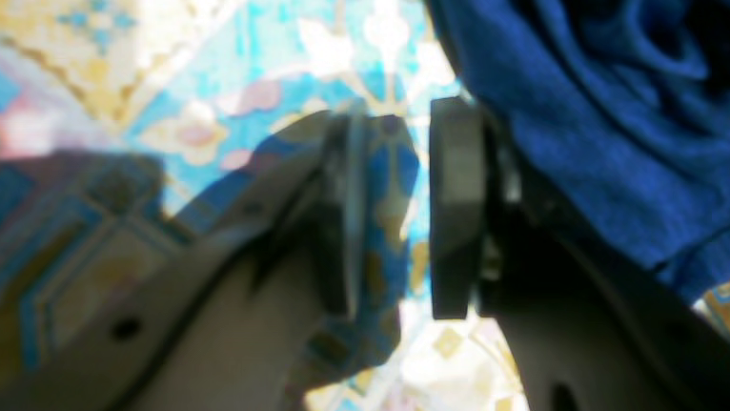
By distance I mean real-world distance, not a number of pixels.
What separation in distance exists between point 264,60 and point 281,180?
0.040 m

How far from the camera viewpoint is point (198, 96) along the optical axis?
112mm

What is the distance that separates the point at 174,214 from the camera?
11.5 centimetres

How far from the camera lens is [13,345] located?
4.23 inches

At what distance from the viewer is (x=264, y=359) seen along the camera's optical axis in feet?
0.276

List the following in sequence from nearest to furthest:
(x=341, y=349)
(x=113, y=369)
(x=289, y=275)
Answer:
(x=113, y=369), (x=289, y=275), (x=341, y=349)

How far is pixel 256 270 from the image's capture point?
0.256ft

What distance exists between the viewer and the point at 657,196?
140 millimetres

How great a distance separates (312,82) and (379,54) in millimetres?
19

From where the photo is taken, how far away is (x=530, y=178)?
8.7cm

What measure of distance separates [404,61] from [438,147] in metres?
0.048

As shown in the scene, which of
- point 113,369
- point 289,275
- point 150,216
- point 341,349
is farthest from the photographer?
point 341,349

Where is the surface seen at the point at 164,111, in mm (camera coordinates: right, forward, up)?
(-41, 110, 20)

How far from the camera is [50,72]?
0.334ft

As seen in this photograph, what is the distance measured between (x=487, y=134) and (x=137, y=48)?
7.2 centimetres

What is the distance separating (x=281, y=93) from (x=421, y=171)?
1.63 inches

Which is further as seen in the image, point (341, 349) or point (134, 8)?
point (341, 349)

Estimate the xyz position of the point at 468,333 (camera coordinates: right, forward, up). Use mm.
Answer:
(30, 151, -37)

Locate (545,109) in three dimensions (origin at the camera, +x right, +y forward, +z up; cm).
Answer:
(4.9, 13.4, 2.6)

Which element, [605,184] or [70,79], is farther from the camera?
[605,184]

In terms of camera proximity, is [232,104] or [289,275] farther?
[232,104]

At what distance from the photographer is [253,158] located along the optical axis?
11.9cm

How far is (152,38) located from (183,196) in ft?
0.109
